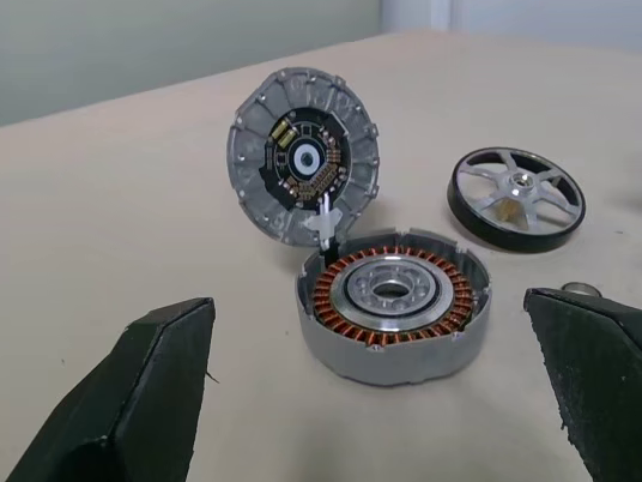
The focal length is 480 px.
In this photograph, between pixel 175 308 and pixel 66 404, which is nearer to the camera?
pixel 66 404

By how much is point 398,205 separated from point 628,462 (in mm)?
227

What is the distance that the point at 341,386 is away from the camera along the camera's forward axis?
0.185 meters

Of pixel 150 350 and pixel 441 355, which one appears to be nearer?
pixel 150 350

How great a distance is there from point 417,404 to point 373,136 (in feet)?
0.394

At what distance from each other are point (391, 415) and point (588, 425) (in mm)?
98

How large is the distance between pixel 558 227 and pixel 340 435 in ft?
0.545

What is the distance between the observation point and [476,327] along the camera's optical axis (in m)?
0.181

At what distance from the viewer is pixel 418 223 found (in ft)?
0.905

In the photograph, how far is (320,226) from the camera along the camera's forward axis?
0.210 metres

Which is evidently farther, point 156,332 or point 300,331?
point 300,331

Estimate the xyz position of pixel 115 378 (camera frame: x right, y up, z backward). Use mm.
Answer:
(-30, -20, -68)

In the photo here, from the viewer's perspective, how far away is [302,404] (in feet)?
0.583

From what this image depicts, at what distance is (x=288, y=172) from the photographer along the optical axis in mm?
206

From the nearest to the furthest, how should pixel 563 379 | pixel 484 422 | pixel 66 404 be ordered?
1. pixel 66 404
2. pixel 563 379
3. pixel 484 422

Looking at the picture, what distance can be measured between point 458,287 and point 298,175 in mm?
82

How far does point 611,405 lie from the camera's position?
0.075 m

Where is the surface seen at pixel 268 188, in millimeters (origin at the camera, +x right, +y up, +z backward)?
(-22, 21, -201)

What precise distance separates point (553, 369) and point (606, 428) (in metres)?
0.020

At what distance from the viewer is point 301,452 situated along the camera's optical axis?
6.27 inches

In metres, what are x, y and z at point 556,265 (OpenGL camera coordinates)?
(0.118, -0.013, -0.240)

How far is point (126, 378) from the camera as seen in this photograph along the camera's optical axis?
0.221 feet

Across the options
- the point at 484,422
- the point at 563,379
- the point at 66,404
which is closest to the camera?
the point at 66,404
